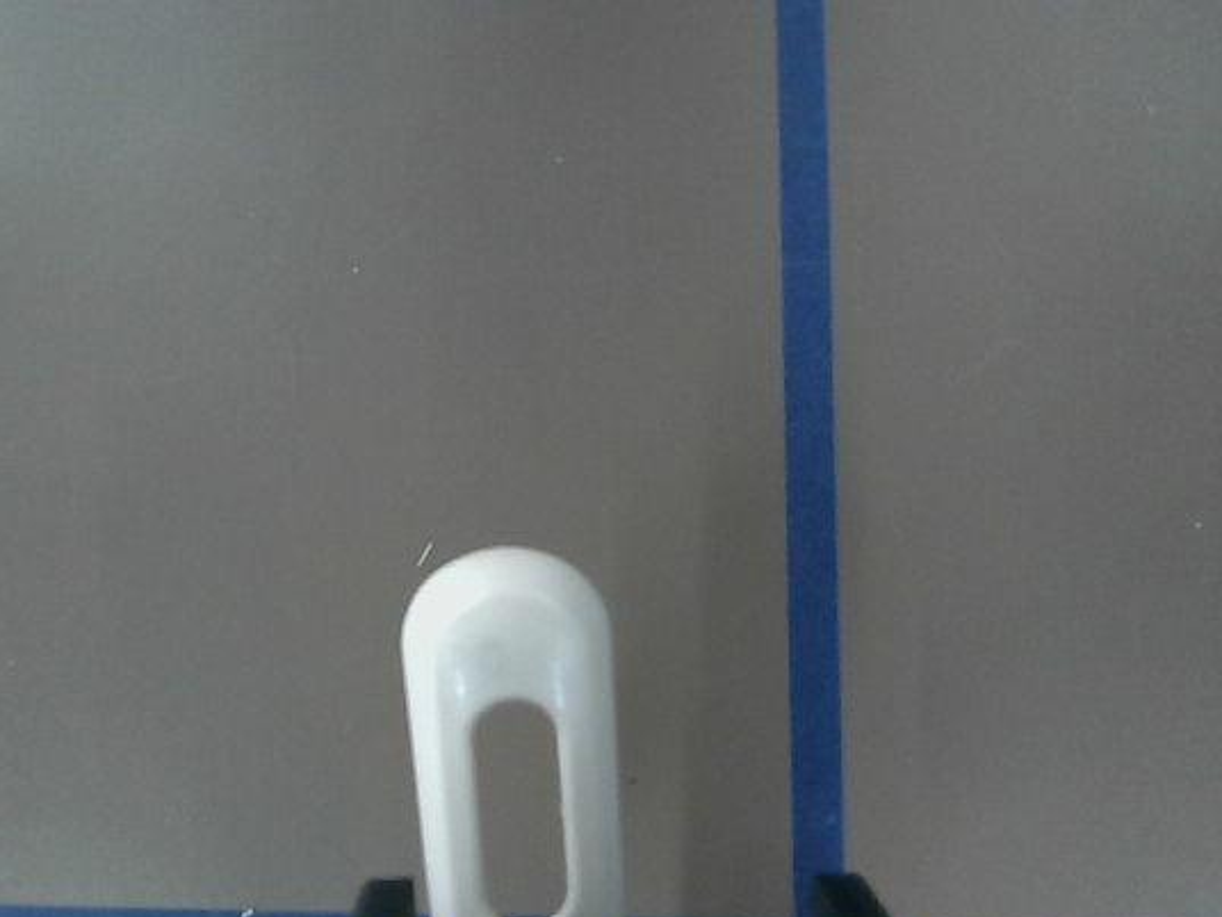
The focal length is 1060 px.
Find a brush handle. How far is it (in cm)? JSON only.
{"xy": [511, 801], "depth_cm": 20.3}
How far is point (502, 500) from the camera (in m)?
0.21
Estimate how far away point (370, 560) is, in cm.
20.9
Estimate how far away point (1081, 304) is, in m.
0.21
